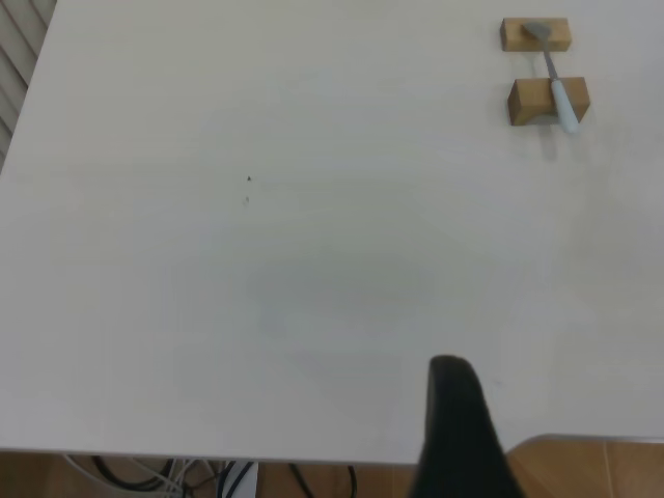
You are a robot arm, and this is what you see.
Tell me how far into the scene the spoon near 559,100 sits, measured from the camera. Report lengths in mm.
Answer:
532
Can you measure the spoon near 559,100 to the spot at pixel 592,346 (mm)?
Answer:
205
What depth does the camera see the spot at pixel 71,273 at (mm)?
Answer:
503
please estimate depth for the spot at pixel 370,363
Report lengths in mm.
Answer:
467
What is the depth value of the spot at pixel 592,346 (mm)?
Answer:
470
